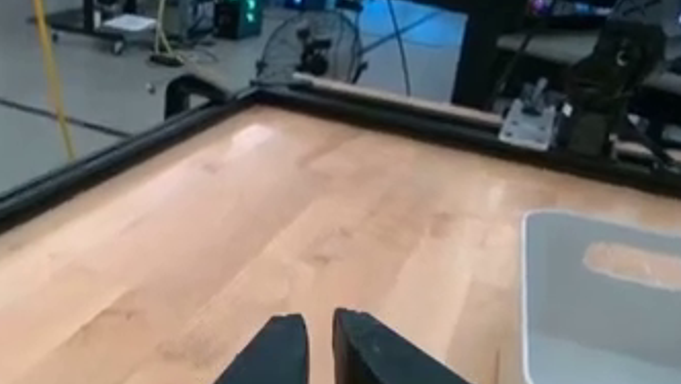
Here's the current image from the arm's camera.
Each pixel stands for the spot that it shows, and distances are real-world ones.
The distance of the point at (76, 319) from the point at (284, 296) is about 129 mm.
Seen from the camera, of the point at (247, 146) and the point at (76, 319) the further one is the point at (247, 146).
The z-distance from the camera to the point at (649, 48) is 659 mm.
